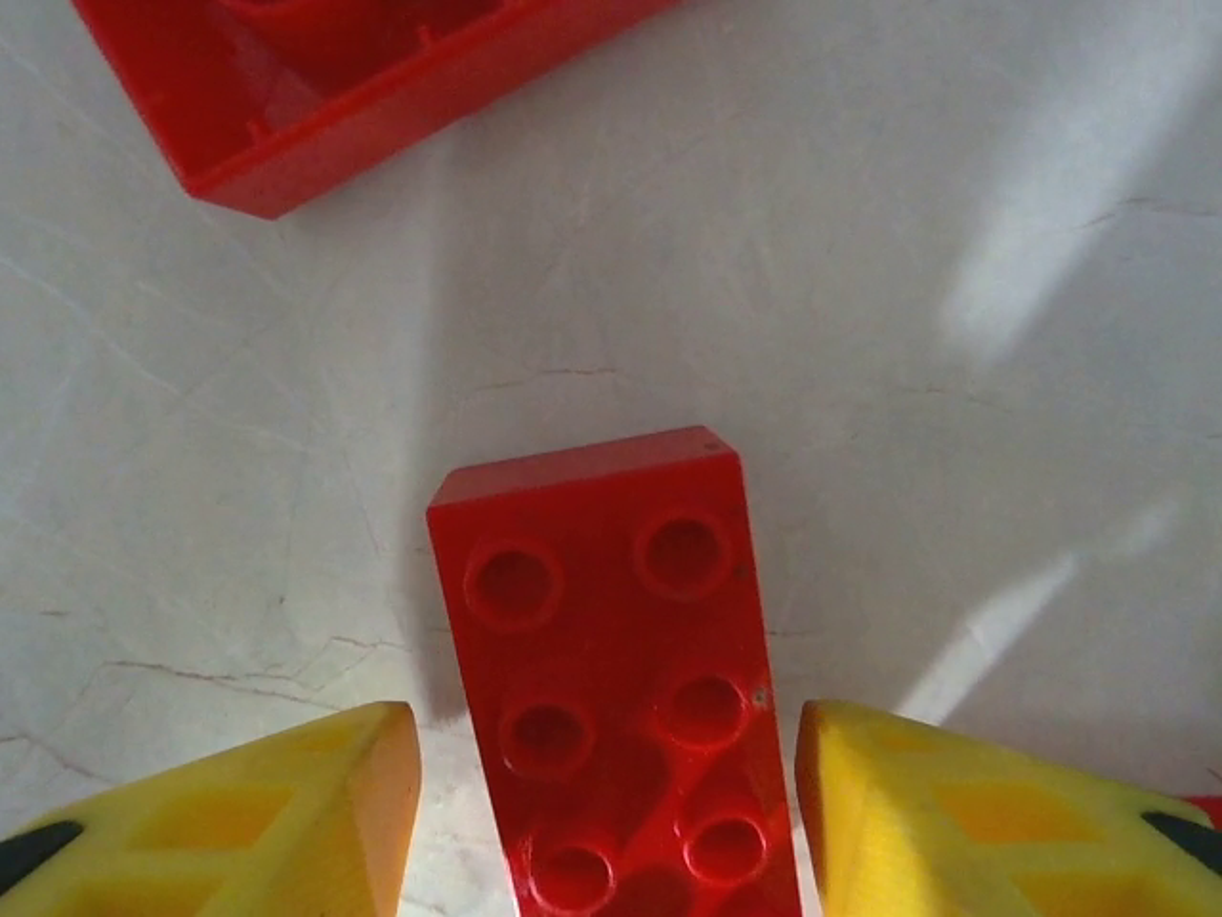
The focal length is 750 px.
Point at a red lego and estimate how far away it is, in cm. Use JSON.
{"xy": [596, 564], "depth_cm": 7.4}
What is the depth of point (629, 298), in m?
0.088
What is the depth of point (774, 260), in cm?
8.8
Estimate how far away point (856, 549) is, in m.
0.096
